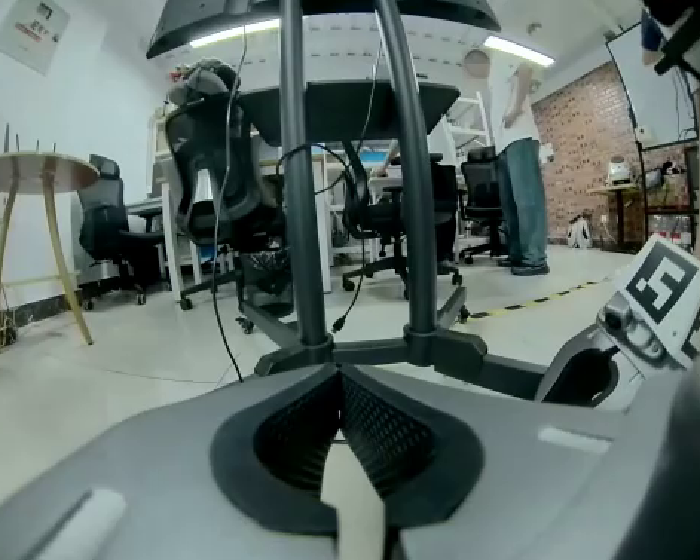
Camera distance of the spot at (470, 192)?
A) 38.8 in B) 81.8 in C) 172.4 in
B)
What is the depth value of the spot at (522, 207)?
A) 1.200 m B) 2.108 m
A)
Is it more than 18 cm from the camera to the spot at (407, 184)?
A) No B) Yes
B)
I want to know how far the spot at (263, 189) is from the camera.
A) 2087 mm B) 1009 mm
B)
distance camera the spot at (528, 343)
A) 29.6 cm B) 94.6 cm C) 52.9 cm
C)
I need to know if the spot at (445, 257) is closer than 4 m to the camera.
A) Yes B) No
A)
